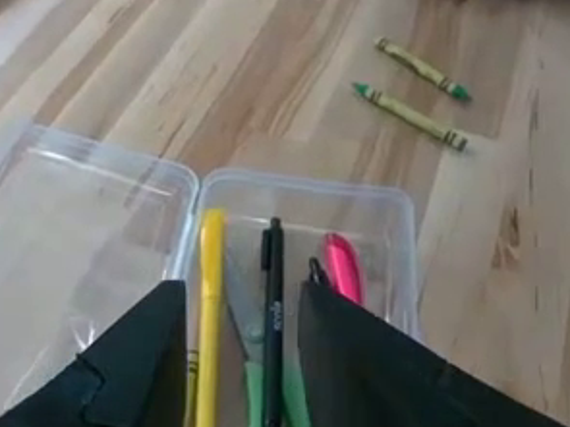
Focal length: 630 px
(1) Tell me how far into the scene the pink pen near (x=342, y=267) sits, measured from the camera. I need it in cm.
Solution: 38.8 cm
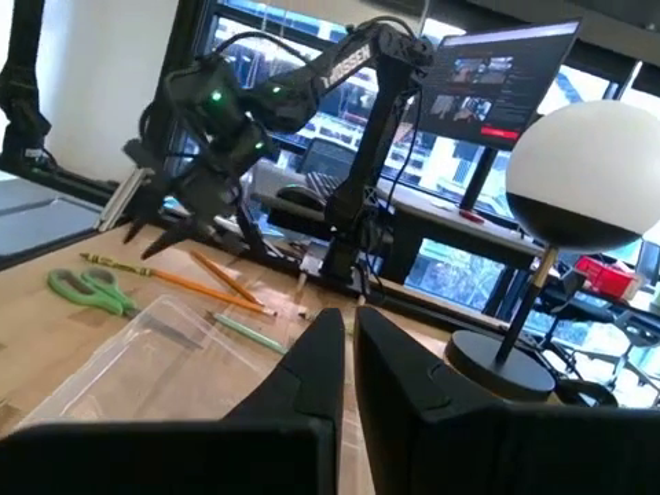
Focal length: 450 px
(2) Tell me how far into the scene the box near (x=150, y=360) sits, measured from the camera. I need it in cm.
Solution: 40.1 cm
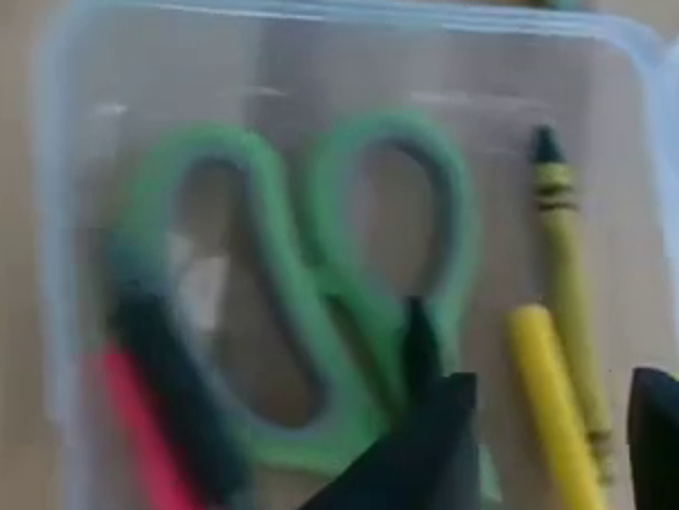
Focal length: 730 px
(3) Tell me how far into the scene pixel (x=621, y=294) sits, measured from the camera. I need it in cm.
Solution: 18.1 cm
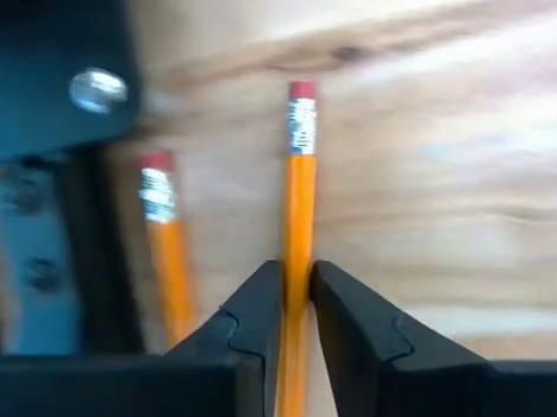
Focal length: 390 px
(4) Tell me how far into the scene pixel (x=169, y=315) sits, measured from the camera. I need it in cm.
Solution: 12.9 cm
